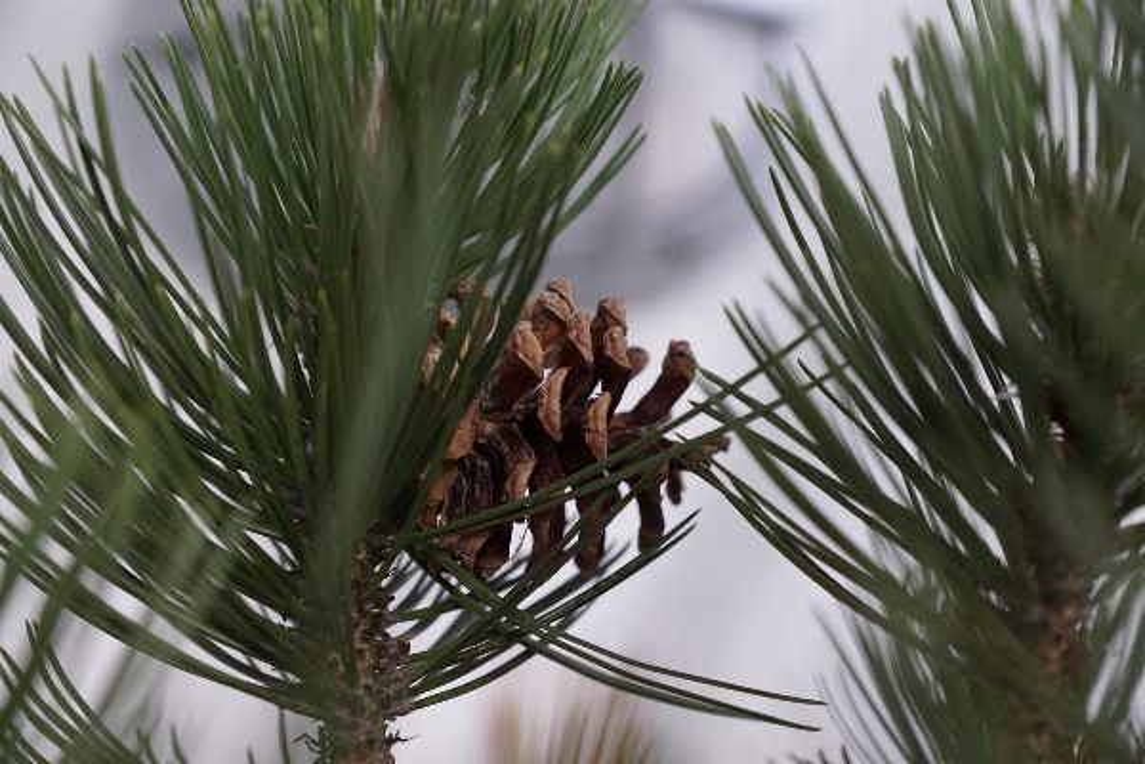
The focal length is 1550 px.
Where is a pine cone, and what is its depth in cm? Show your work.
Pixel: (554, 428)
Opposite edges: (458, 558), (626, 325)
Size in pixels = √((626 - 458)² + (558 - 325)²) = 287 px
Actual size ≈ 5.6 cm
Depth = focal length · actual size / size in pixels = 1550 · 5.6 / 287 = 30.2 cm
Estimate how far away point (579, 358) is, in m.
0.302
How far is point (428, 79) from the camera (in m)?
0.260
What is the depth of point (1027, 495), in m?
0.246
